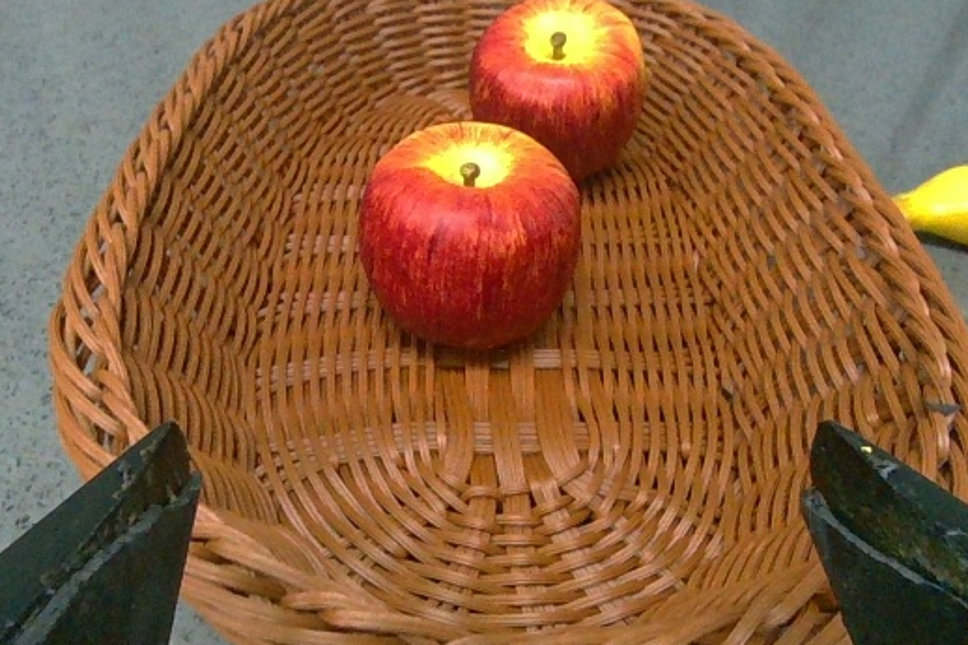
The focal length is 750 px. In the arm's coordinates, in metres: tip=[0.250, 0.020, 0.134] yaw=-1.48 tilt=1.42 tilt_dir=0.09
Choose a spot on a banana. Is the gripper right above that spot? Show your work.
Banana: at (967, 204)
Spot straight below the gripper: (455, 621)
Error right in the image ≈ 0.220 m
Error up in the image ≈ 0.191 m
Image right, in the arm's axes = (cos(yaw), sin(yaw)) = (cos(-1.48), sin(-1.48)) = (0.091, -0.996)
Image up, in the arm's axes = (-sin(yaw), cos(yaw)) = (0.996, 0.091)
Move = error right * image right + error up * image up = 0.220 * (0.091, -0.996) + 0.191 * (0.996, 0.091) = (0.210, -0.202) m
Target = tip + move = (0.250, 0.020) + (0.210, -0.202) = (0.460, -0.182) m
Length of the move = sqrt(0.210^2 + (-0.202)^2) = 0.291 m
Lined up (within 0.02 m)? 0.291 >= 0.02, so no
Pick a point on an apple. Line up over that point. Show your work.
Apple: at (468, 214)
Spot straight below the gripper: (455, 621)
Error right in the image ≈ 0.006 m
Error up in the image ≈ 0.112 m
Image right, in the arm's axes = (cos(yaw), sin(yaw)) = (cos(-1.48), sin(-1.48)) = (0.091, -0.996)
Image up, in the arm's axes = (-sin(yaw), cos(yaw)) = (0.996, 0.091)
Move = error right * image right + error up * image up = 0.006 * (0.091, -0.996) + 0.112 * (0.996, 0.091) = (0.112, 0.004) m
Target = tip + move = (0.250, 0.020) + (0.112, 0.004) = (0.362, 0.024) m
Length of the move = sqrt(0.112^2 + 0.004^2) = 0.112 m
Lined up to begin with (within 0.02 m)? 0.112 >= 0.02, so no
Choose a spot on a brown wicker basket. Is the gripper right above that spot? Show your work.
Brown wicker basket: at (555, 526)
Spot straight below the gripper: (455, 621)
Error right in the image ≈ 0.034 m
Error up in the image ≈ 0.051 m
Image right, in the arm's axes = (cos(yaw), sin(yaw)) = (cos(-1.48), sin(-1.48)) = (0.091, -0.996)
Image up, in the arm's axes = (-sin(yaw), cos(yaw)) = (0.996, 0.091)
Move = error right * image right + error up * image up = 0.034 * (0.091, -0.996) + 0.051 * (0.996, 0.091) = (0.054, -0.029) m
Target = tip + move = (0.250, 0.020) + (0.054, -0.029) = (0.304, -0.009) m
Length of the move = sqrt(0.054^2 + (-0.029)^2) = 0.061 m
Lined up (within 0.02 m)? 0.061 >= 0.02, so no
